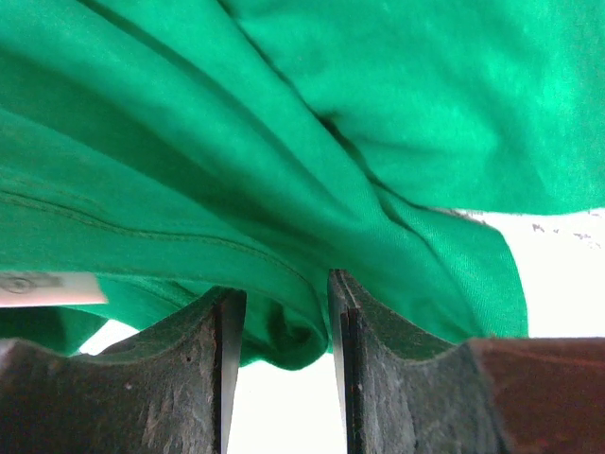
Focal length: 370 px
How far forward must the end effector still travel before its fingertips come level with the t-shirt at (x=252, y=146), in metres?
0.032 metres
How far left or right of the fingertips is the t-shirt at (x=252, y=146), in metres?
left: 0.012 metres
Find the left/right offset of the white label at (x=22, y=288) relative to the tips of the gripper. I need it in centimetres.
left: 8.6 centimetres
